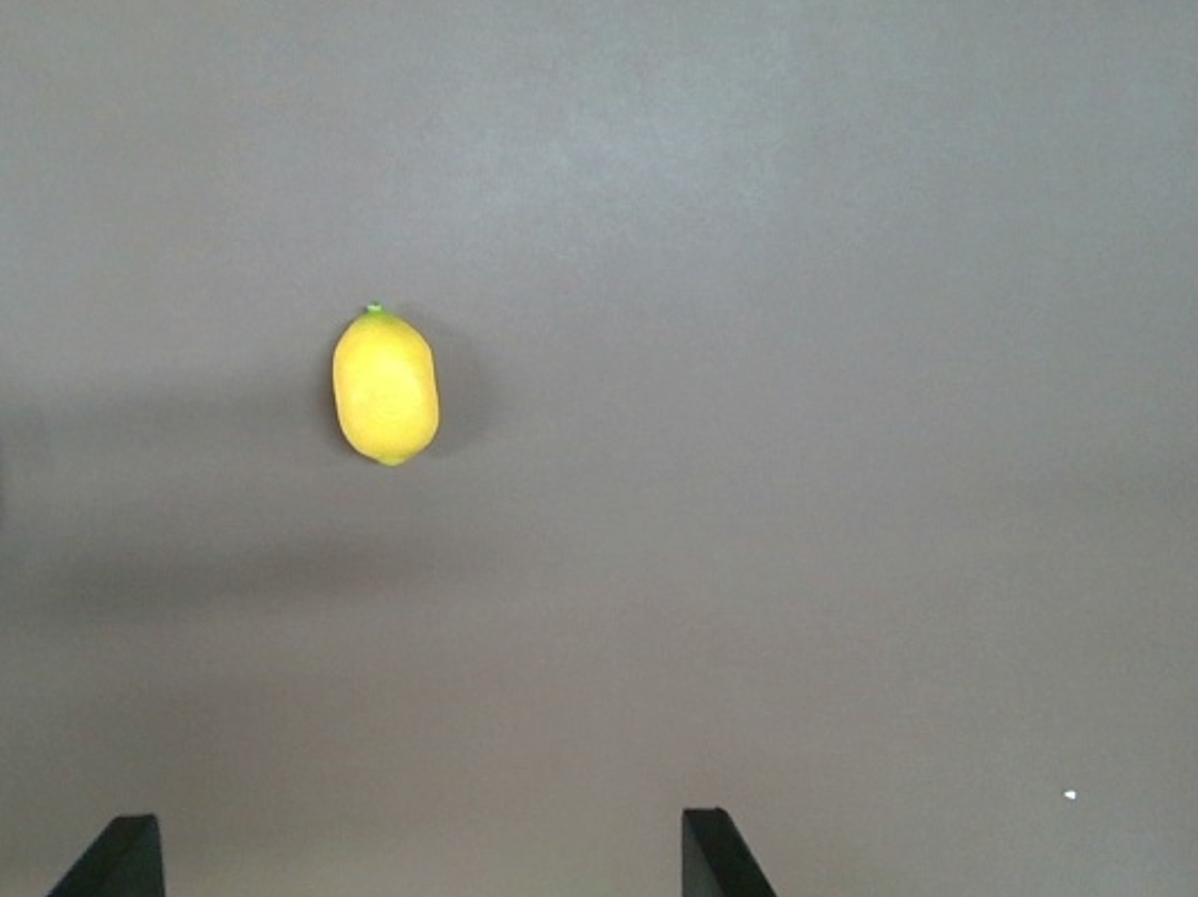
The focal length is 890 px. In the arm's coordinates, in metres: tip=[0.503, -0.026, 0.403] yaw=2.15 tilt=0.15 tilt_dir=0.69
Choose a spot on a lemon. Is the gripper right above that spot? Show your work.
Lemon: at (386, 386)
Where the gripper would land: (447, 428)
Gap right in the image: about -0.032 m
Gap up in the image: about 0.035 m
Image right, in the arm's axes = (cos(yaw), sin(yaw)) = (cos(2.15), sin(2.15)) = (-0.547, 0.837)
Image up, in the arm's axes = (-sin(yaw), cos(yaw)) = (-0.837, -0.547)
Move = gap right * image right + gap up * image up = -0.032 * (-0.547, 0.837) + 0.035 * (-0.837, -0.547) = (-0.012, -0.046) m
Target = tip + move = (0.503, -0.026) + (-0.012, -0.046) = (0.491, -0.072) m
Distance to move = sqrt((-0.012)^2 + (-0.046)^2) = 0.048 m
Lined up (within 0.02 m)? 0.048 >= 0.02, so no
